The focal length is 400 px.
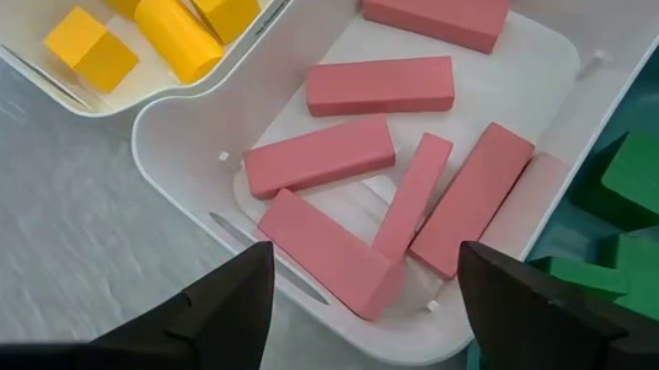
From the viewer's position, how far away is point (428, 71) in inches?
8.14

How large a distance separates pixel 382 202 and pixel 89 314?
0.176m

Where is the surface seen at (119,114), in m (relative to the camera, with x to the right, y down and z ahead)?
(-0.083, -0.028, 0.157)

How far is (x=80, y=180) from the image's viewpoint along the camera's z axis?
24.6 centimetres

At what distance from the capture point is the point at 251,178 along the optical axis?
0.672ft

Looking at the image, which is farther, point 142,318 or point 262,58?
point 262,58

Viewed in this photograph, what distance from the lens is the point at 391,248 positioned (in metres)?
0.182

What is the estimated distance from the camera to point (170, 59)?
0.734ft

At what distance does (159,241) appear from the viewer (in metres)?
0.227

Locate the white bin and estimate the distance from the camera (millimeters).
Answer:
(299, 90), 232 millimeters

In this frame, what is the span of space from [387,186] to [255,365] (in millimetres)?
135

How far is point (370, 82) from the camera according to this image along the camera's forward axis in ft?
0.691

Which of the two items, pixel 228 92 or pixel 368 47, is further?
pixel 368 47

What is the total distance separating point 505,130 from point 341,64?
9.0 centimetres

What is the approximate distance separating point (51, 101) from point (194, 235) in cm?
14.7

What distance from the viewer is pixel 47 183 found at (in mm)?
249

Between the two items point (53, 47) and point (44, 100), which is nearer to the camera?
point (53, 47)

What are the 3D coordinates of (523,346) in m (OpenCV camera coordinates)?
(0.037, 0.031, 0.077)
